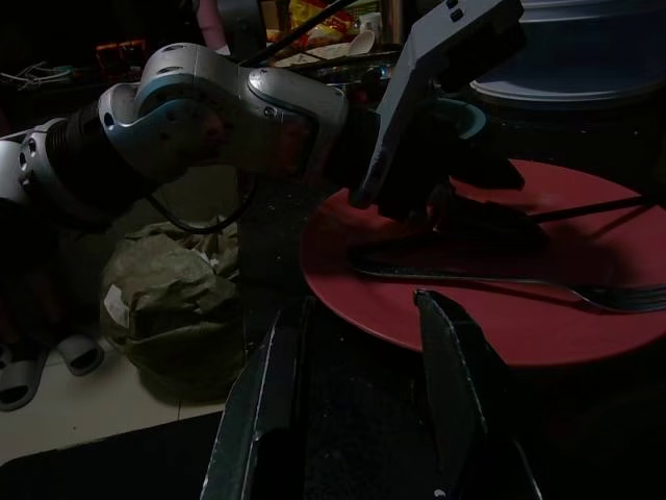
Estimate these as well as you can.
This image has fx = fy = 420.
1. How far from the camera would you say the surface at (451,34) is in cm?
The depth at the surface at (451,34) is 20.1 centimetres.
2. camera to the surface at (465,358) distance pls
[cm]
The surface at (465,358) appears at a camera distance of 7.8 centimetres.
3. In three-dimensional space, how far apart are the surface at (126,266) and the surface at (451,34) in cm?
Straight-line distance, the surface at (126,266) to the surface at (451,34): 118.2 centimetres.
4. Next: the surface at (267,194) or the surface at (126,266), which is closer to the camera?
Depth-wise, of the surface at (267,194) and the surface at (126,266), the nearer is the surface at (267,194).
